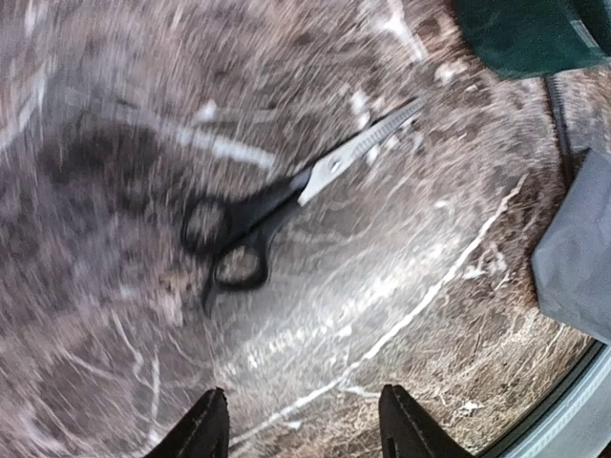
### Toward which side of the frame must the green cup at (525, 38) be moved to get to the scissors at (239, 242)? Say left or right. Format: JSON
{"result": "left"}

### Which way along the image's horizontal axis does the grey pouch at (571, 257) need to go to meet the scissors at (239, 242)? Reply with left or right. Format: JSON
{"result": "left"}

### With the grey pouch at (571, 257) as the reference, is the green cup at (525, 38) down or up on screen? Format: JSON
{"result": "up"}

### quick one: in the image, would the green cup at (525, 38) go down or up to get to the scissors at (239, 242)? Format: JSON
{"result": "down"}

